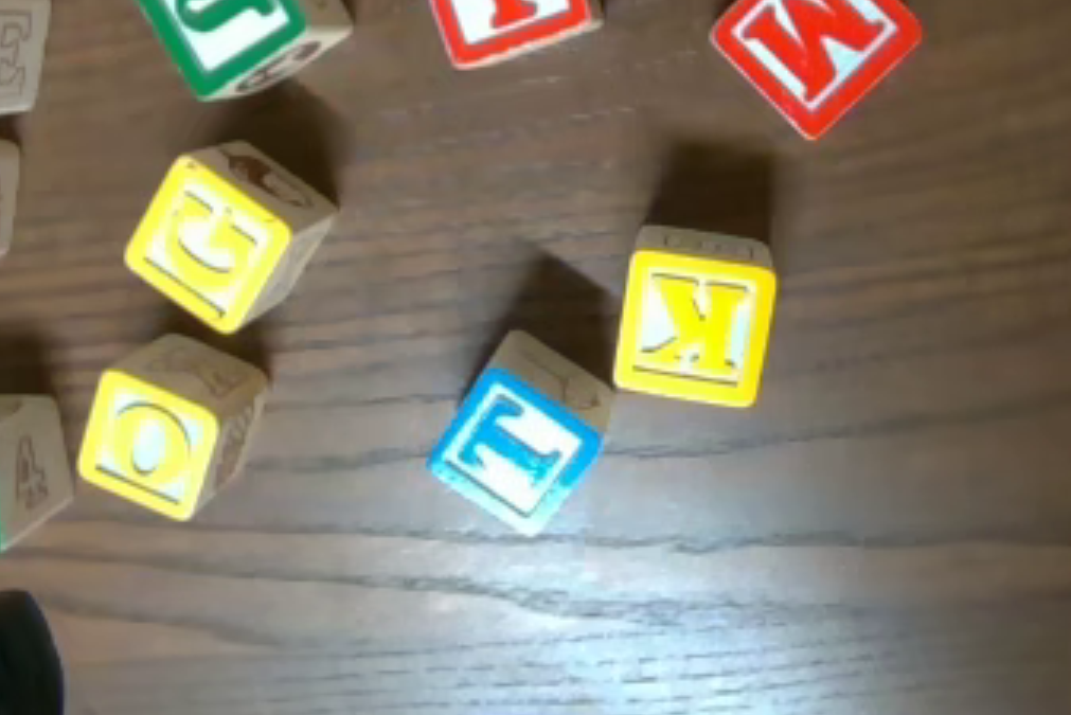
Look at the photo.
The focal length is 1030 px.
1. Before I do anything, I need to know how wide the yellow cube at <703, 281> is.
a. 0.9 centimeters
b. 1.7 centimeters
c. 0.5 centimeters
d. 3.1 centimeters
d. 3.1 centimeters
